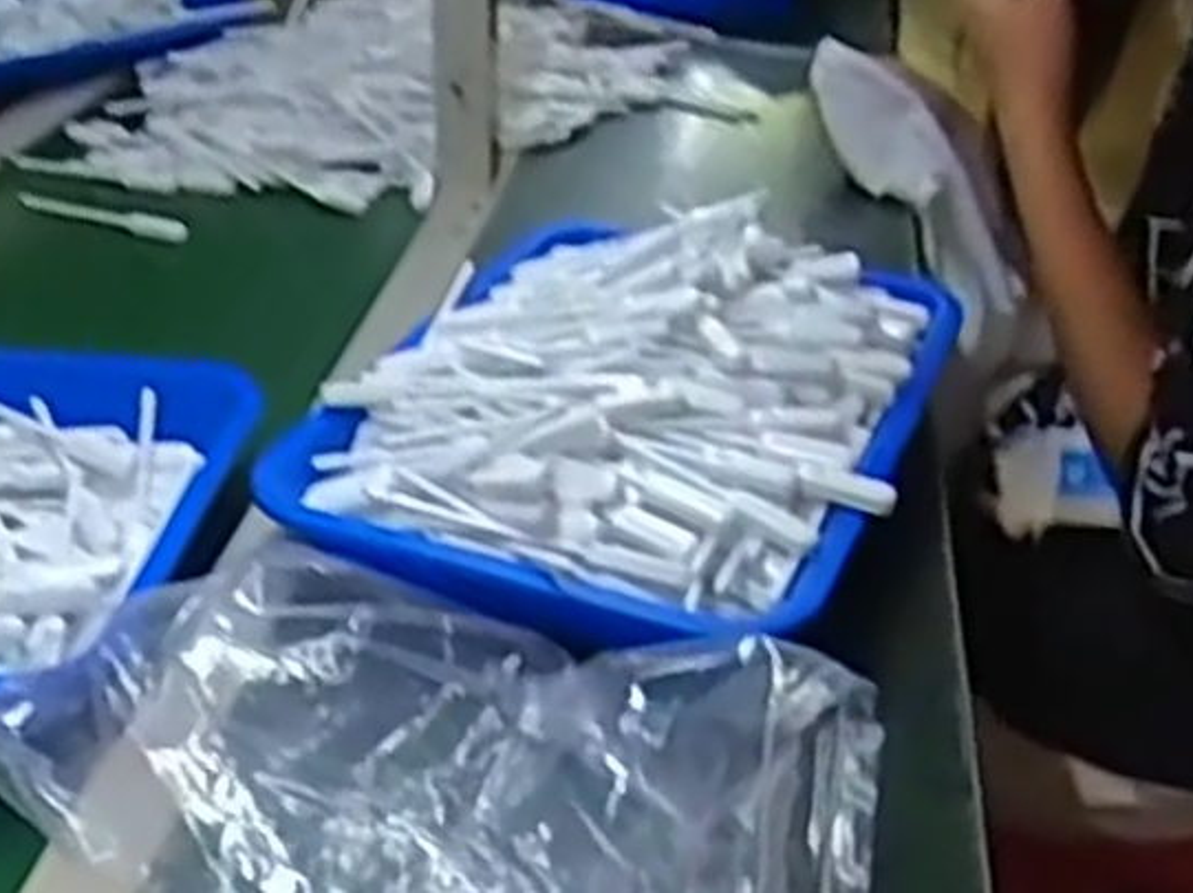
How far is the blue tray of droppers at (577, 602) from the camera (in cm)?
76.8
